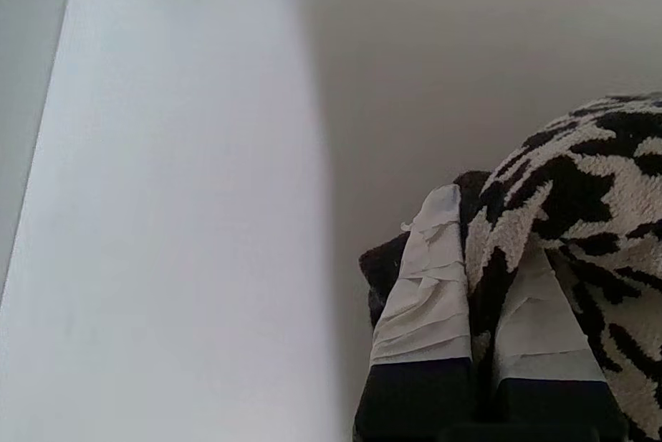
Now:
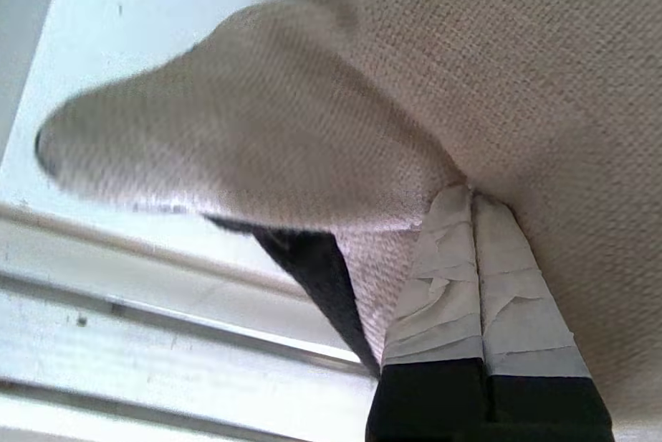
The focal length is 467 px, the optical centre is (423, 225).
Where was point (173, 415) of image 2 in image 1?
out of view
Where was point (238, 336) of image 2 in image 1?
out of view
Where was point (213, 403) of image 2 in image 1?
out of view
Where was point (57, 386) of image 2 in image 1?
out of view
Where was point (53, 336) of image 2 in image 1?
out of view
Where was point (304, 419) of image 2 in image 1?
out of view
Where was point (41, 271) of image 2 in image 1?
out of view
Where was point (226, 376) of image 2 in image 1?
out of view
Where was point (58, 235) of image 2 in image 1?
out of view
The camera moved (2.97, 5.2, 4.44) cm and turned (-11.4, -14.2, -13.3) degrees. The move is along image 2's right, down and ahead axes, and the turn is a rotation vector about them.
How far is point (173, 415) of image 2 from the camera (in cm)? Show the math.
In image 1: out of view, so can't triangulate
Depth ≈ 19.7 cm
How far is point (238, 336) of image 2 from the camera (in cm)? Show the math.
In image 1: out of view, so can't triangulate
Depth ≈ 19.8 cm
